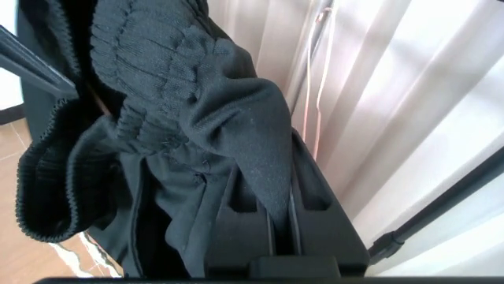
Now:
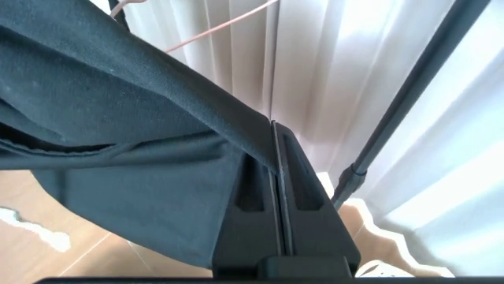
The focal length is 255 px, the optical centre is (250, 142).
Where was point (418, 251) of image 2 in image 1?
out of view
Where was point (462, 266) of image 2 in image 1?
out of view
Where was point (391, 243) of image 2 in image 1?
out of view
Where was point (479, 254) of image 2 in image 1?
out of view
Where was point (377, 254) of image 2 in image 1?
out of view
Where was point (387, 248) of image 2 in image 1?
out of view
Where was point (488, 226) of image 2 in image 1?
out of view
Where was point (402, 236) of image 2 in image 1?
out of view
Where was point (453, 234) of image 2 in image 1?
out of view
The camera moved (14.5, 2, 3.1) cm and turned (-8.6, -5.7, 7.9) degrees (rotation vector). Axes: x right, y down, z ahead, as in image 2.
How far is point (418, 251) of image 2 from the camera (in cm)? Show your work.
Match in image 1: out of view, so can't triangulate
Depth by eye ≈ 108.8 cm
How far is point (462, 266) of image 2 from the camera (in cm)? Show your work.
Match in image 1: out of view, so can't triangulate
Depth by eye ≈ 96.6 cm
